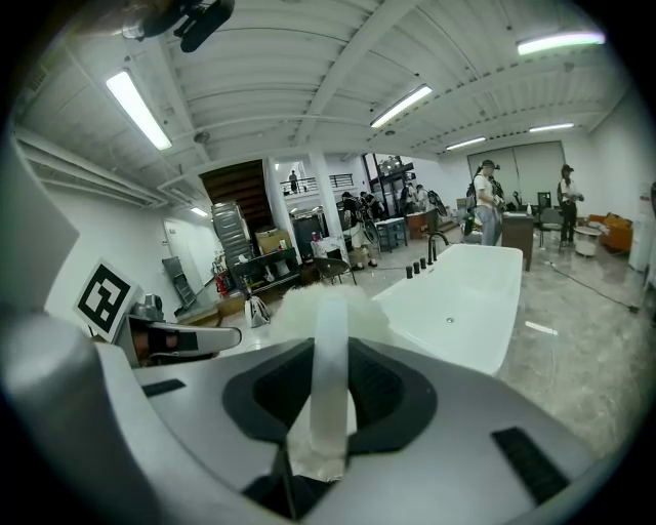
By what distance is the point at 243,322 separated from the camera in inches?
83.92

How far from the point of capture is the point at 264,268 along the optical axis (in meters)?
2.531

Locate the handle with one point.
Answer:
[331, 370]

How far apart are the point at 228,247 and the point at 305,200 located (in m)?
7.097

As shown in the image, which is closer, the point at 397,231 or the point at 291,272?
the point at 291,272

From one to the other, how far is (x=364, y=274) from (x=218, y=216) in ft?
9.484

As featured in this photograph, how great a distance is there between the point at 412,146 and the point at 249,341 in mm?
5924

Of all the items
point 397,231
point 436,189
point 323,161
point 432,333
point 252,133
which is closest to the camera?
point 432,333

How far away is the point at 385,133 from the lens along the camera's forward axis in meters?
2.384

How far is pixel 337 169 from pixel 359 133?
498.6 cm

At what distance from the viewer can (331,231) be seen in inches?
126.17

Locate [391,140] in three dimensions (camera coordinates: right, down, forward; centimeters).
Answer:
(150.9, -317.1, 323.7)

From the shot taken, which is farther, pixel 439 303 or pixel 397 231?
pixel 397 231

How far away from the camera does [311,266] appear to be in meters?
3.224

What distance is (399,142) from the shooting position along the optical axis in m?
3.328

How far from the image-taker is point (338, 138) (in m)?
2.864

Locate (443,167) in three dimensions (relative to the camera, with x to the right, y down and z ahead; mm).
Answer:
(3954, -3439, 4302)

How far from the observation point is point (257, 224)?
398.7cm
